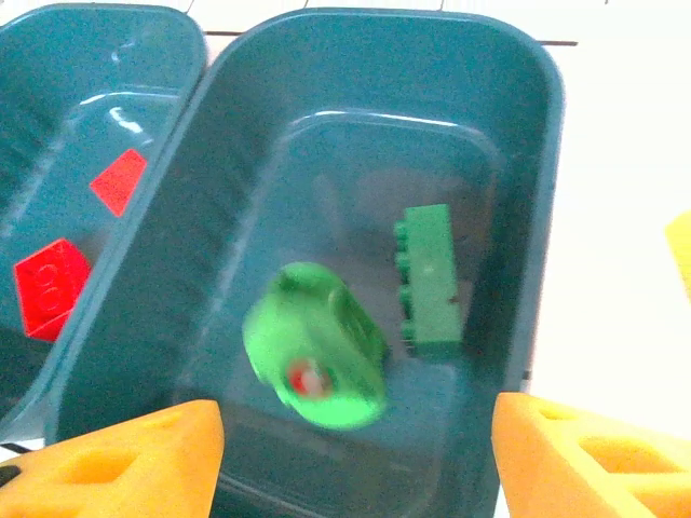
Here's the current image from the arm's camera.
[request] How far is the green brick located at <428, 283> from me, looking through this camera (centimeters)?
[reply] 18.2 centimeters, roughly.
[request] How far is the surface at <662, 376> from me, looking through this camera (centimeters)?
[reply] 18.0 centimeters, roughly.
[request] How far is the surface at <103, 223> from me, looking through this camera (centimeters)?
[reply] 27.1 centimeters, roughly.
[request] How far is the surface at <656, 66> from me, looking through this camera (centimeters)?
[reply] 23.4 centimeters, roughly.
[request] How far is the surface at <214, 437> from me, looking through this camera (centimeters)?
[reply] 8.9 centimeters, roughly.
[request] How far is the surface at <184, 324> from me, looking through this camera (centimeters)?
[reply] 21.8 centimeters, roughly.
